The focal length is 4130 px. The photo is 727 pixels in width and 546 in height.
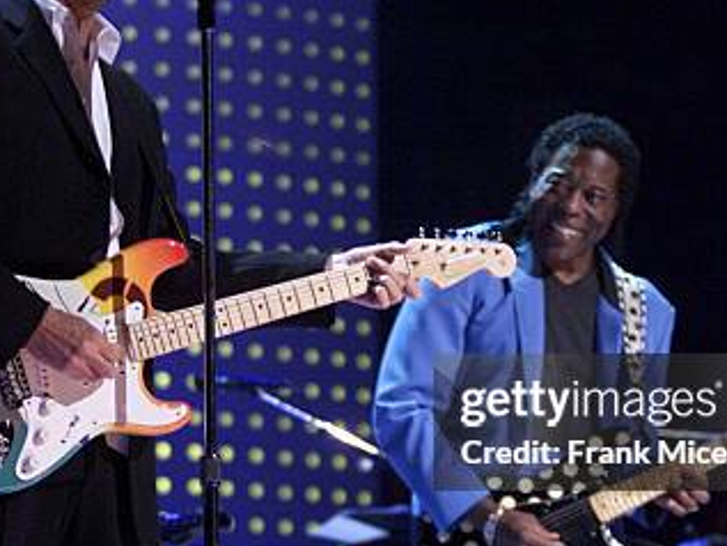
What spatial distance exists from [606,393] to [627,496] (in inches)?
10.5

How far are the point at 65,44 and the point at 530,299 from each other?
263 centimetres

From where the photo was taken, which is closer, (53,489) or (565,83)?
(53,489)

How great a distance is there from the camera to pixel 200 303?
7840 mm

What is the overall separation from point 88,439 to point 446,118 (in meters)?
8.54

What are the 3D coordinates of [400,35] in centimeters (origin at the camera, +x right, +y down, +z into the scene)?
(14, -92, 1598)

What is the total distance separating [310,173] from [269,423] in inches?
39.2

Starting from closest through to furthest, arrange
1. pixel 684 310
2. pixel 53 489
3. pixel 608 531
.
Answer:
1. pixel 53 489
2. pixel 608 531
3. pixel 684 310

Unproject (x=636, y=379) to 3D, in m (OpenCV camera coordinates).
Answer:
(0.66, 0.26, 10.06)

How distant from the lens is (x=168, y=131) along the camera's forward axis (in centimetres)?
1596

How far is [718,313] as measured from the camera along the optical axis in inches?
618

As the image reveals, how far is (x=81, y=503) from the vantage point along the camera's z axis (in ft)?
23.2

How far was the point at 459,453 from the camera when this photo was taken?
32.1 ft

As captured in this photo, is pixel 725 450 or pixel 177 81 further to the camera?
pixel 177 81

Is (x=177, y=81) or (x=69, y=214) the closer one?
(x=69, y=214)

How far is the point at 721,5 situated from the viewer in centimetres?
1579

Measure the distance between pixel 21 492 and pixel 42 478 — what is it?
60 millimetres

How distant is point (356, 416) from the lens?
52.8 feet

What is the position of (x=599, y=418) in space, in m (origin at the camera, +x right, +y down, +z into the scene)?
(0.57, 0.35, 9.89)

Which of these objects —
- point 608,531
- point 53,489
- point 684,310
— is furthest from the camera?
point 684,310

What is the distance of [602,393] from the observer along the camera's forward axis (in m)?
9.99

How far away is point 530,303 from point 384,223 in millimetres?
5964

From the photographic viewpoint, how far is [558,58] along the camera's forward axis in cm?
1571
